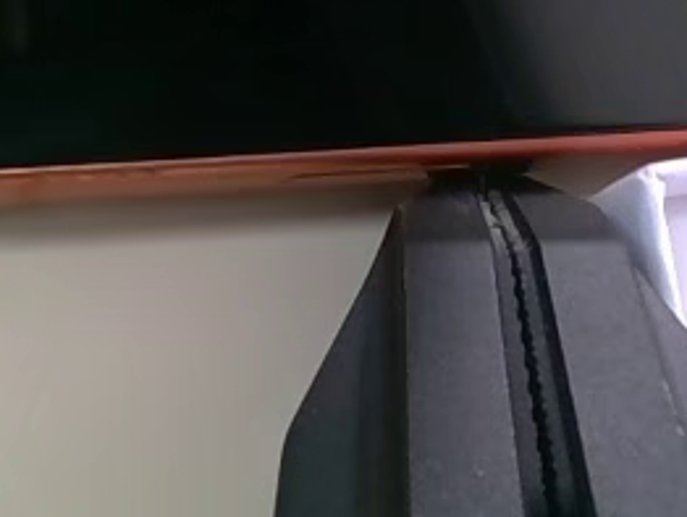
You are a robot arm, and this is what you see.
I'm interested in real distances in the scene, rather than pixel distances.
I'd like to know the distance between the point at (533, 198) and the point at (302, 200).
=> 1.0 in
Can you estimate how far the point at (221, 182) is from the point at (646, 232)?
=> 1.5 in
What depth does the camera see the point at (533, 198) at?
=> 3.2 in
Tell me the distance from the viewpoint to the point at (287, 219).
=> 3.8 in
Report the depth value at the point at (302, 200).
=> 3.8 in
